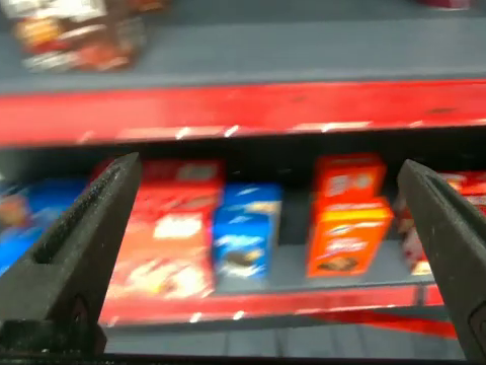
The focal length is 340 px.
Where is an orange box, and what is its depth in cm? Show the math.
Location: (352, 223)
Endpoints: (313, 237), (383, 237)
Apparent size = 383 - 313 = 70 px
Actual size ≈ 10.6 cm
Distance = focal length · actual size / apparent size = 340 · 10.6 / 70 = 51.5 cm
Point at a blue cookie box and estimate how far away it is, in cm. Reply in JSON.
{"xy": [242, 229], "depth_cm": 52.1}
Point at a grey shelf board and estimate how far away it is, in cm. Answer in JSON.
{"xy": [222, 42], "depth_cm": 33.7}
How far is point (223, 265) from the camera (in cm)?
59.3
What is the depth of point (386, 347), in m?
0.897
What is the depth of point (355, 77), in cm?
27.6
